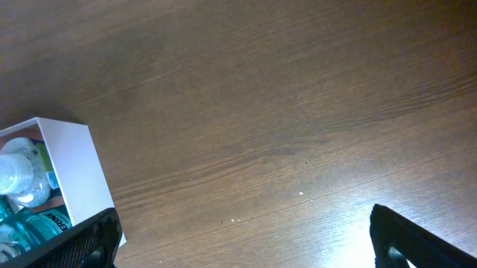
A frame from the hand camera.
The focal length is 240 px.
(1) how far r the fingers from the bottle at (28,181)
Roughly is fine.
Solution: 28 cm.
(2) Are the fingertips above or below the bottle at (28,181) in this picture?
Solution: Below.
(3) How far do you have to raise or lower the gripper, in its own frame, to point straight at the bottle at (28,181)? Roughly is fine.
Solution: 8 cm down.
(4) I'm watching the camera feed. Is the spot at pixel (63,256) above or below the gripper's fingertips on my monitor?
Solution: Below.
